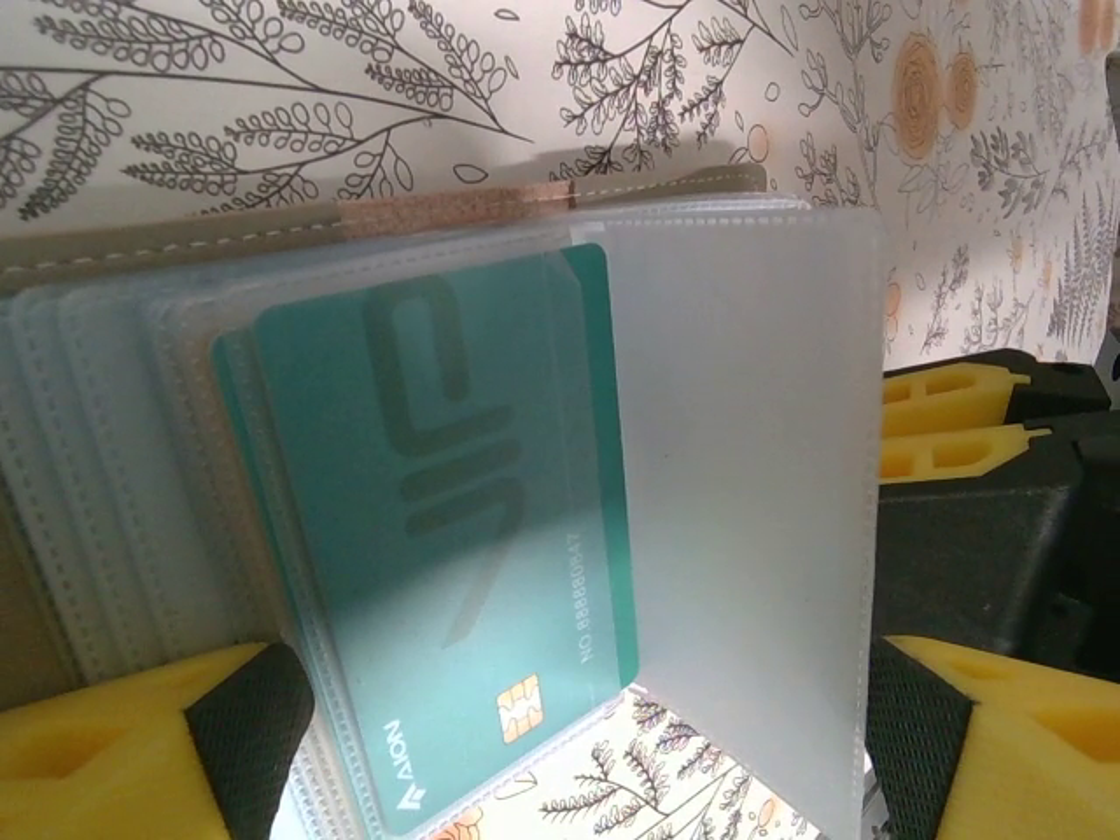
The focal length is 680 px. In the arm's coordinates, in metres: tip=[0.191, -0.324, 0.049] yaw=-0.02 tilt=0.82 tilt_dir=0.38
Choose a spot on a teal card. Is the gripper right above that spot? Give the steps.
Teal card: pixel (440, 580)
Going straight down, the gripper lands at: (481, 620)
Offset right in the image ≈ -0.008 m
Offset up in the image ≈ 0.009 m
Image right, in the arm's axes = (cos(yaw), sin(yaw)) = (cos(-0.02), sin(-0.02)) = (1.000, -0.020)
Image up, in the arm's axes = (-sin(yaw), cos(yaw)) = (0.020, 1.000)
Move = offset right × image right + offset up × image up = -0.008 × (1.000, -0.020) + 0.009 × (0.020, 1.000) = (-0.008, 0.009) m
New position = tip + move = (0.191, -0.324) + (-0.008, 0.009) = (0.183, -0.315) m
Distance to move = √((-0.008)² + 0.009²) = 0.012 m
Lined up (within 0.02 m)? 0.012 < 0.02, so yes
